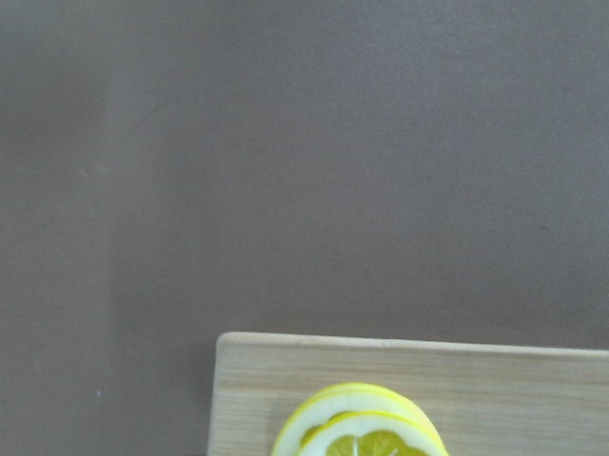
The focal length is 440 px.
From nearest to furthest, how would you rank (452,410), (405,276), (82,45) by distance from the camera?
1. (452,410)
2. (405,276)
3. (82,45)

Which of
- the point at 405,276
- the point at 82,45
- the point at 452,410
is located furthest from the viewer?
the point at 82,45

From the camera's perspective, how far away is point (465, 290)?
0.600 feet

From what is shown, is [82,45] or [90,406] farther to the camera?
[82,45]

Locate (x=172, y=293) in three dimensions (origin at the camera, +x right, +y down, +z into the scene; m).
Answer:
(-0.059, 0.030, 0.196)

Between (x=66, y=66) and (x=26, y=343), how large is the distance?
13.7cm

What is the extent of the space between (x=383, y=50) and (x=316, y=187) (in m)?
0.073

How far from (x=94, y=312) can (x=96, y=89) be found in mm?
110

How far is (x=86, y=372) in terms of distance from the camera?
19.3 centimetres

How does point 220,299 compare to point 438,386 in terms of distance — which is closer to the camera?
point 438,386

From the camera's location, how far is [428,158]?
0.195m

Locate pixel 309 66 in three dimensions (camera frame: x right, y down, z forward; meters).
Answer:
(0.002, -0.076, 0.210)

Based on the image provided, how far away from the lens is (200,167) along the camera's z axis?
0.206 metres

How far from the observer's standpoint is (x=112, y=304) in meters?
0.198

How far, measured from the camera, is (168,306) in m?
0.195

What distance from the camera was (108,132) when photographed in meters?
0.215

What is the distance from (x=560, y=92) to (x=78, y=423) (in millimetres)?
256

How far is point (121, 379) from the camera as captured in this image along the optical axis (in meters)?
0.191

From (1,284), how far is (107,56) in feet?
0.402

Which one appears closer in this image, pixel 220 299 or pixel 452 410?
pixel 452 410

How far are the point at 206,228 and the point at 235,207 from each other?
0.016 meters

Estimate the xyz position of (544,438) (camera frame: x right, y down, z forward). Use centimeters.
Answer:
(8.5, 7.6, 15.6)

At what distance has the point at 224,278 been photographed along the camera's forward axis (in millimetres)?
195
